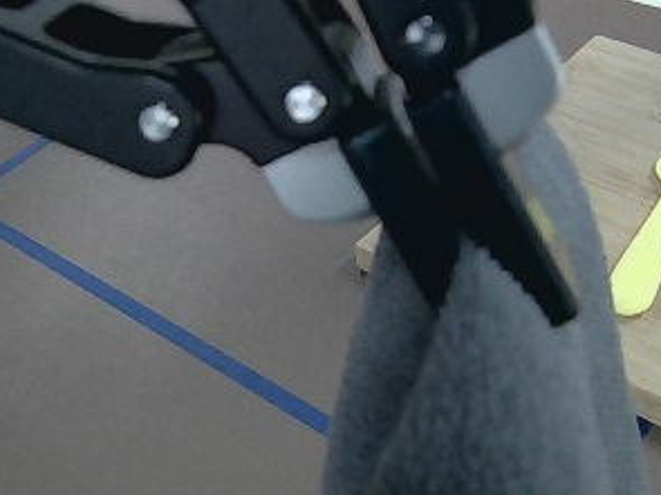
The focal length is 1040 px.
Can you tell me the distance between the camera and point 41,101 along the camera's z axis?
148 mm

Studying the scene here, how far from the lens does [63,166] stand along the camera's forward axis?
630mm

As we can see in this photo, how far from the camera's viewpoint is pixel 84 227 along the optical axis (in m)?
0.584

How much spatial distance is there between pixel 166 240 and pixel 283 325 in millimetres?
97

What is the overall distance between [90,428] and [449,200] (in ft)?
1.177

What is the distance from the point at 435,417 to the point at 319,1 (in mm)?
60

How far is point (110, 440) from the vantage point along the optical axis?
0.469m

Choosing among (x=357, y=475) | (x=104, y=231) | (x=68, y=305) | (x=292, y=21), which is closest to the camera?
(x=292, y=21)

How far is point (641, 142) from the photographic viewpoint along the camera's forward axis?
573 millimetres

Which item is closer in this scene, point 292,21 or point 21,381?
point 292,21

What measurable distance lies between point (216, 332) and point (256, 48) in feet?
1.252

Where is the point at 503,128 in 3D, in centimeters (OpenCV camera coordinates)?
(2.4, -1.7, 14.9)

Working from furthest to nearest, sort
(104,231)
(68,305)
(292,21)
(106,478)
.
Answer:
(104,231), (68,305), (106,478), (292,21)

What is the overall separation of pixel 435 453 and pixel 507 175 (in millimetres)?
43

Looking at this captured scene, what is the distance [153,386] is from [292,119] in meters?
0.364

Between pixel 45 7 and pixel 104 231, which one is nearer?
pixel 45 7

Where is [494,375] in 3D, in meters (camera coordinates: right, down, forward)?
(0.022, 0.017, 0.139)

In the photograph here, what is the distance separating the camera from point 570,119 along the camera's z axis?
0.593 meters

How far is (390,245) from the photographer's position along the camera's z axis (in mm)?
166

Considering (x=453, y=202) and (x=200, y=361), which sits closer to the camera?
(x=453, y=202)

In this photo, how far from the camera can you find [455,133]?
147 mm

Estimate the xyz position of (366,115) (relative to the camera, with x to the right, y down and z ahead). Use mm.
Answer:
(5, -19, 147)

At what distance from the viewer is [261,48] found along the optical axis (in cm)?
14.2
